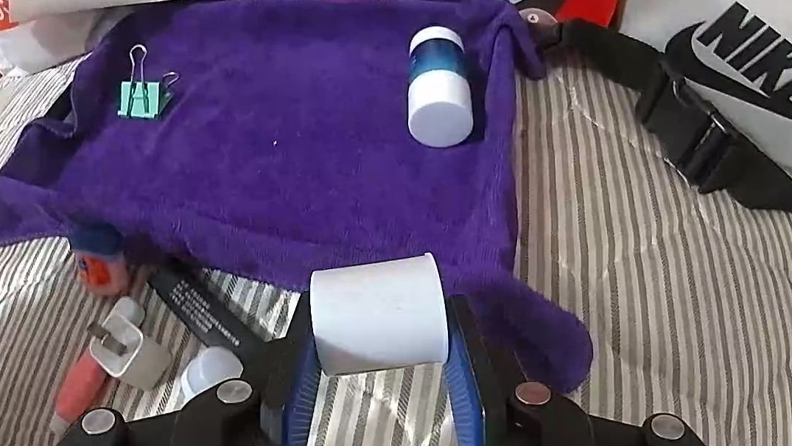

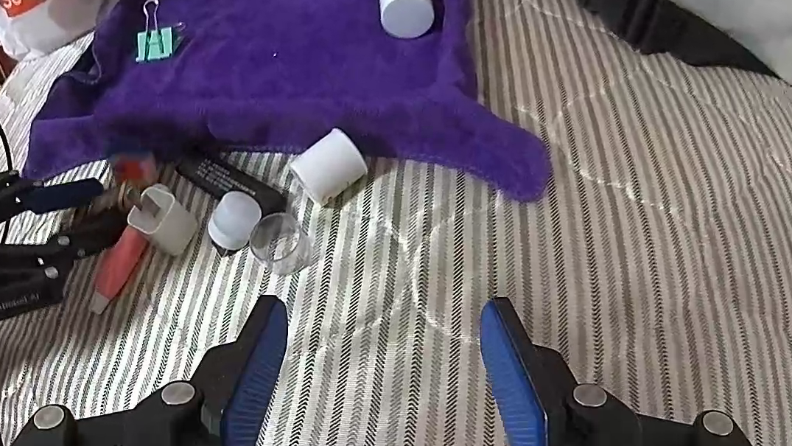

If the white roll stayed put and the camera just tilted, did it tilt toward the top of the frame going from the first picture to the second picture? No.
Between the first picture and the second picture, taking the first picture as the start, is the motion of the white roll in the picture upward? Yes.
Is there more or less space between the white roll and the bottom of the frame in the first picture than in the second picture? Less.
